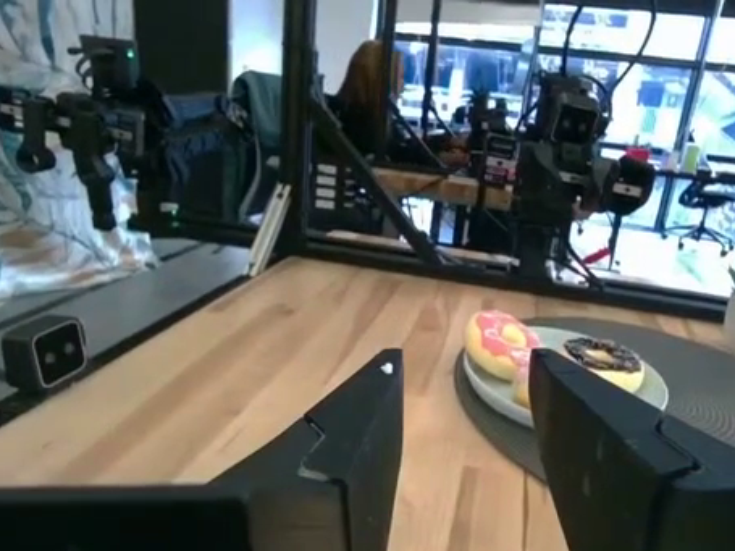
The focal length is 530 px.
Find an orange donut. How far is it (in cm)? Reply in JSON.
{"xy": [503, 340], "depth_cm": 48.4}
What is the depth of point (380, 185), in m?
0.745
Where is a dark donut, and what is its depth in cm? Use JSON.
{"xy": [625, 362], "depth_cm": 48.7}
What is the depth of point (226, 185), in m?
0.890
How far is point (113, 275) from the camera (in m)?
2.762
